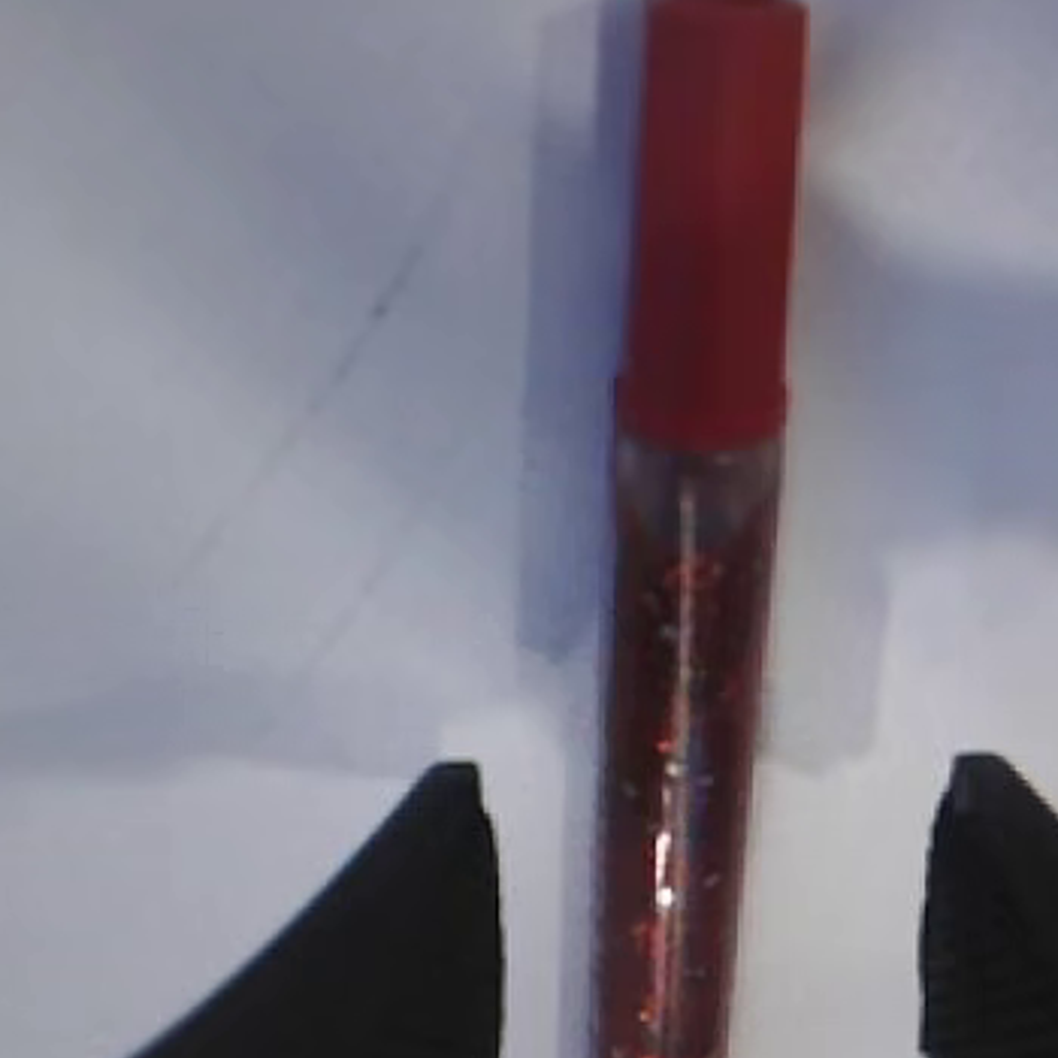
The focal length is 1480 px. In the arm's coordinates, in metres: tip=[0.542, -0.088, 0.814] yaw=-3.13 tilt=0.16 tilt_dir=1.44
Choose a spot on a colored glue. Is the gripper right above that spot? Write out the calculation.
Colored glue: at (693, 730)
Spot straight below the gripper: (706, 726)
Offset right in the picture ≈ -0.001 m
Offset up in the picture ≈ -0.001 m
Picture right, in the arm's axes = (cos(yaw), sin(yaw)) = (cos(-3.13), sin(-3.13)) = (-1.000, -0.012)
Picture up, in the arm's axes = (-sin(yaw), cos(yaw)) = (0.012, -1.000)
Move = offset right * picture right + offset up * picture up = -0.001 * (-1.000, -0.012) + (-0.001) * (0.012, -1.000) = (0.001, 0.001) m
Goal = tip + move = (0.542, -0.088) + (0.001, 0.001) = (0.543, -0.087) m
Distance to move = sqrt(0.001^2 + 0.001^2) = 0.001 m
Lined up (within 0.02 m)? 0.001 < 0.02, so yes
